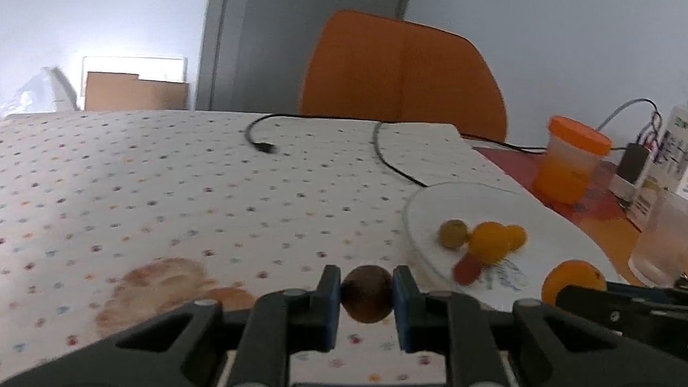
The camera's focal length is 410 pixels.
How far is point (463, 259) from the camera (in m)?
0.312
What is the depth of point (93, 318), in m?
0.194
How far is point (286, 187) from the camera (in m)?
0.394
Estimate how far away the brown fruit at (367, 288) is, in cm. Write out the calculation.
Actual size ≈ 2.1 cm
Endpoints: (367, 265), (367, 323)
Size in pixels = 323 - 265 = 58 px
Depth = focal length · actual size / size in pixels = 410 · 2.1 / 58 = 14.8 cm
